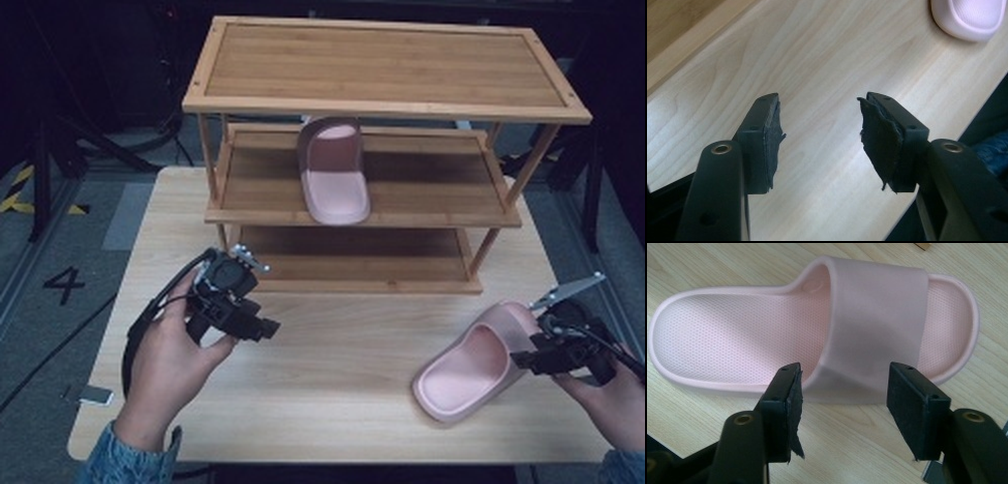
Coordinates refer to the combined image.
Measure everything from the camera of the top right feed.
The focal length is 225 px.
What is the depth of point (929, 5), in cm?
28.7
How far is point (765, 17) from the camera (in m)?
0.249
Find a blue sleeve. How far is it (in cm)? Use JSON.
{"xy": [1002, 148], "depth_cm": 30.5}
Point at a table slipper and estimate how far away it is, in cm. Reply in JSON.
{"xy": [968, 13], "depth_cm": 25.8}
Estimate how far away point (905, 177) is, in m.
0.082
